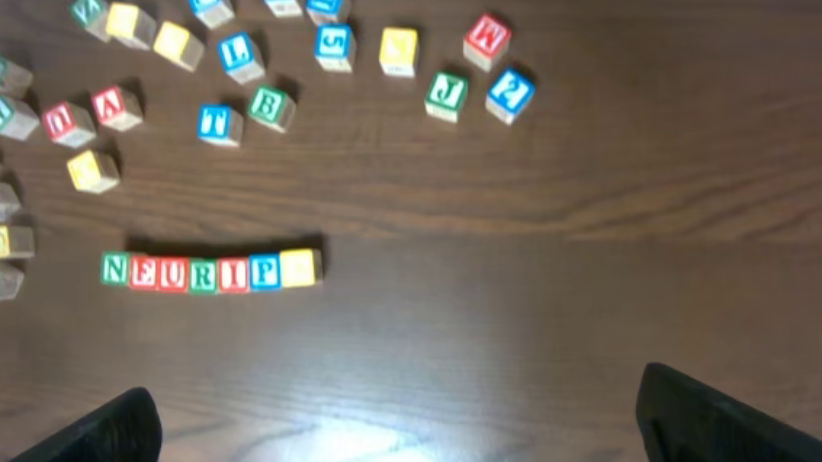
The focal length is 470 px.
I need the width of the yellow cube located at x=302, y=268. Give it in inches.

Maybe 1.4 inches.

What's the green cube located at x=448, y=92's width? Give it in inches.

1.3 inches wide.

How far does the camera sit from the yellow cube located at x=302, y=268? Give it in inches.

16.6 inches or so.

